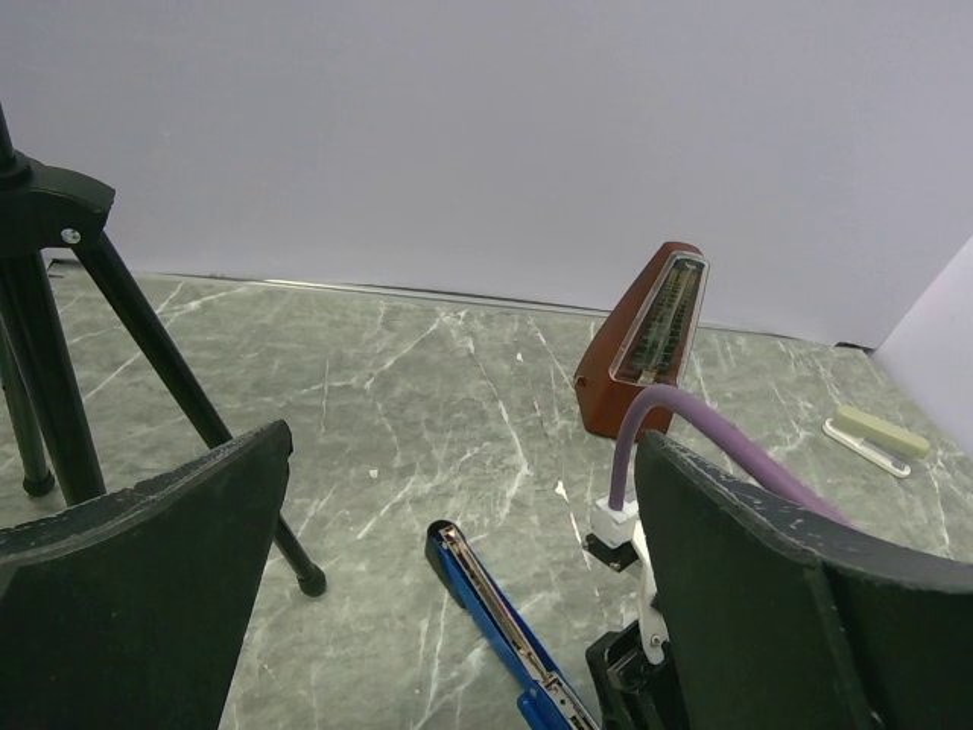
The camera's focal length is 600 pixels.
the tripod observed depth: 20.7 centimetres
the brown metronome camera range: 59.7 centimetres
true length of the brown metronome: 20.9 centimetres
